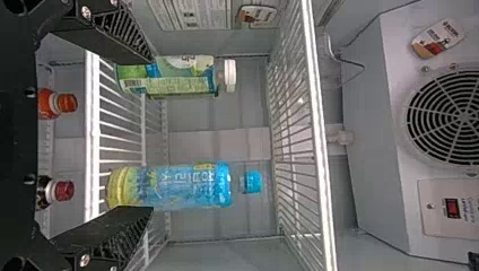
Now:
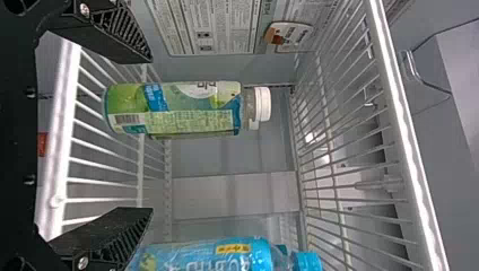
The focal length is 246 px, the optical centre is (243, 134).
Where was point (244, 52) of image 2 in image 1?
[224, 28]
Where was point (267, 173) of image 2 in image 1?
[245, 128]
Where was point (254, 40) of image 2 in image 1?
[230, 18]
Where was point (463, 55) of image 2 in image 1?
[397, 34]
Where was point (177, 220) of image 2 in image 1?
[173, 165]
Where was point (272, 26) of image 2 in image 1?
[243, 9]
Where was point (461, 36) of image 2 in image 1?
[397, 18]
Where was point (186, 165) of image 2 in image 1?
[180, 122]
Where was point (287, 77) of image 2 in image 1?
[263, 48]
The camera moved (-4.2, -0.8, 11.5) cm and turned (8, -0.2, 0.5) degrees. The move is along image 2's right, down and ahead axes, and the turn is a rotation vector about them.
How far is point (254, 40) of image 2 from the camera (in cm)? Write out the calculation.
In image 1: (230, 18)
Lens distortion: small
Corrected for the turn = (230, 18) rotated by (-8, 0.2, -0.5) degrees = (231, 58)
Shift in x = 231 - 254 = -23 px
Pixels from centre = 231 - 243 = -12 px
Depth = (focal length * move right - pixels from centre * move ahead) / shift = (246 * (-4.2) - (-12) * 11.5) / (-23) = (-1033.2 - (-138)) / (-23) = -895.2 / (-23) = 38.9 cm
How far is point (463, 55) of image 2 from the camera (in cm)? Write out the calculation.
In image 1: (397, 34)
Lens distortion: small
Corrected for the turn = (397, 34) rotated by (-8, 0.2, -0.5) degrees = (391, 71)
Shift in x = 391 - 463 = -72 px
Pixels from centre = 391 - 243 = 148 px
Depth = (focal length * move right - pixels from centre * move ahead) / shift = (246 * (-4.2) - 148 * 11.5) / (-72) = (-1033.2 - 1702) / (-72) = -2735.2 / (-72) = 38.0 cm
